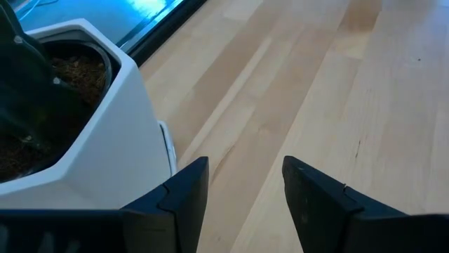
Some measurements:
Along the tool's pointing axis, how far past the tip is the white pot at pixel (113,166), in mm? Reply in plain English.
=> Along the tool axis, the white pot at pixel (113,166) sits beyond the tool tip by 26 millimetres.
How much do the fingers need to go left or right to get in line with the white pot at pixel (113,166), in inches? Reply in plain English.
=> To be in line with the white pot at pixel (113,166), the fingertips should slide 3.1 inches left.
